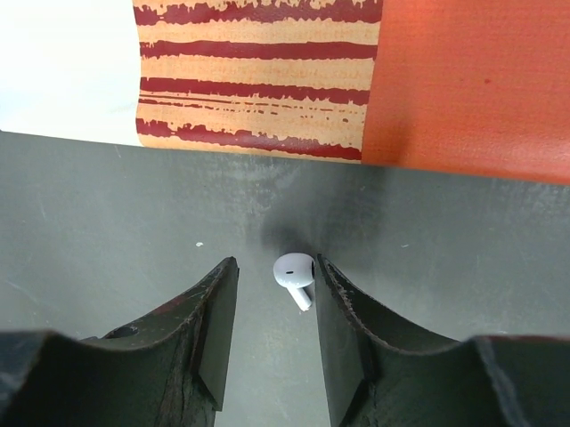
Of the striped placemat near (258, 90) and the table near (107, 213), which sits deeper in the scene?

The table

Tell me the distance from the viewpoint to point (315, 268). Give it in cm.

About 14.1 centimeters

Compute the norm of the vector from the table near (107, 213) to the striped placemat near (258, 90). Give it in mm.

About 119 millimeters

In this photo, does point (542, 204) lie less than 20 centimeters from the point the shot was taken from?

Yes

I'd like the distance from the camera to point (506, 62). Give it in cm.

About 9.4 centimeters

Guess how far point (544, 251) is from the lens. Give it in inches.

About 4.7 inches

